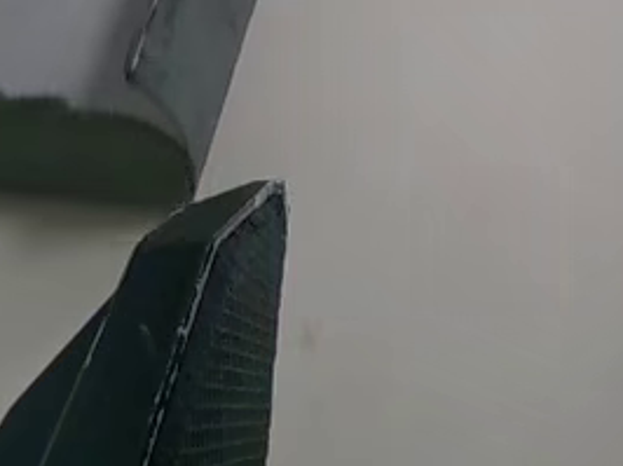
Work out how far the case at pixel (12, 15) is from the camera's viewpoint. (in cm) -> 21.5 centimetres.
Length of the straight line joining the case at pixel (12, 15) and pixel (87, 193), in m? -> 0.059 metres.
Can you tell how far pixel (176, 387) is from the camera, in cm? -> 6.8 centimetres.
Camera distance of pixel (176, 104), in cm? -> 16.3 centimetres.
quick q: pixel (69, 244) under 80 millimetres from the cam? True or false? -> False.
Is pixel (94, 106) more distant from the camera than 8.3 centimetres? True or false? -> True.
